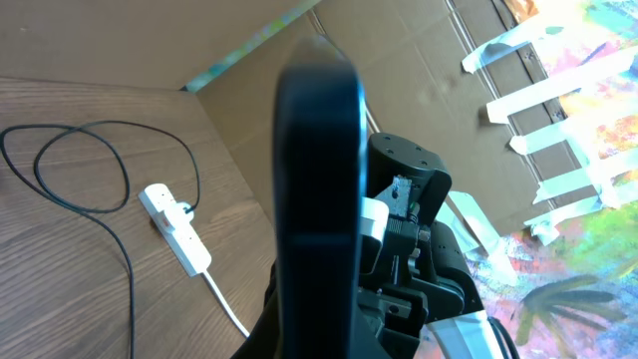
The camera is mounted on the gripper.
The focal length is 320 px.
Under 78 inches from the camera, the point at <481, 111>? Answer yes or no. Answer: yes
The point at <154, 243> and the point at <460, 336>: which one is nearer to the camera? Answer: the point at <460, 336>
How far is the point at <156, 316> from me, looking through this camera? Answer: ~22.3 inches
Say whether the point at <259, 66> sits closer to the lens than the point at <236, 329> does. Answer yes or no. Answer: no
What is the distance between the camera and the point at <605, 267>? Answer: ~34.3 inches
